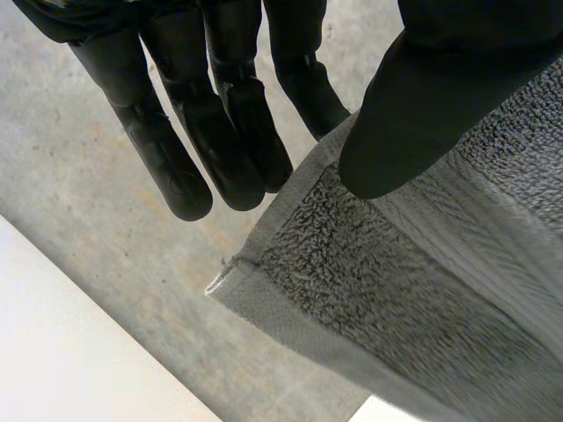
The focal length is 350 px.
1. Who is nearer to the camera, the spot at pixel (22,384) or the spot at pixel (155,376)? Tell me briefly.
The spot at pixel (22,384) is nearer.
